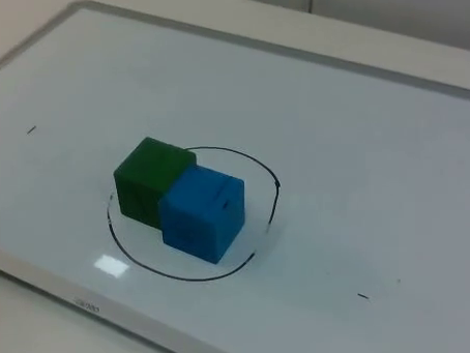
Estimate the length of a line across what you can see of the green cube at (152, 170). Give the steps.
Physical size ≈ 6.7 cm
Edge pixels: (127, 216), (167, 145)
Size in pixels = √((167 - 127)² + (216 - 145)²) = 81 px
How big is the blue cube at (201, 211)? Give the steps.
Physical size ≈ 6.7 cm
Edge pixels: (185, 252), (217, 172)
Size in pixels = √((217 - 185)² + (252 - 172)²) = 86 px
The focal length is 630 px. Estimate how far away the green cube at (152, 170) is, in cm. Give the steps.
Distance = focal length × physical size / size in pixels = 630 × 6.7 / 81 = 52.1 cm
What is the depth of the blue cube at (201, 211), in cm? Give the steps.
Distance = focal length × physical size / size in pixels = 630 × 6.7 / 86 = 49.1 cm
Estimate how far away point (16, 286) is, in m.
0.504
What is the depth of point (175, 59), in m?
0.693
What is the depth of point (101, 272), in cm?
50.2
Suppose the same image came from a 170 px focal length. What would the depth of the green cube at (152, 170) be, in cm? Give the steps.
Distance = focal length × physical size / size in pixels = 170 × 6.7 / 81 = 14.1 cm
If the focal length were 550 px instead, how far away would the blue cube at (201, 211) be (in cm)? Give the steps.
Distance = focal length × physical size / size in pixels = 550 × 6.7 / 86 = 42.8 cm
